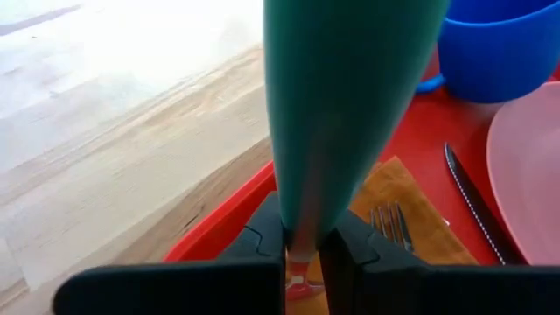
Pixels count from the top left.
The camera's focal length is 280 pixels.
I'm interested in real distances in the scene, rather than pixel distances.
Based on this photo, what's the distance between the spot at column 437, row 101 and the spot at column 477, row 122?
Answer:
around 1.5 in
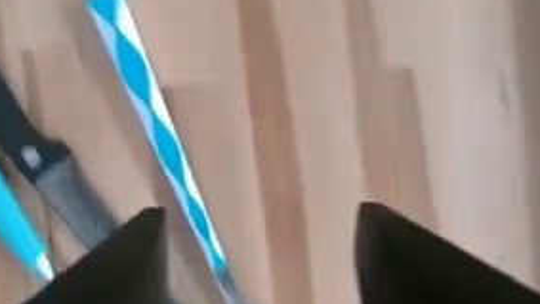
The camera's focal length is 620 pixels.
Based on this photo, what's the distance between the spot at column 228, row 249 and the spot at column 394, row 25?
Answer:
around 4.6 in
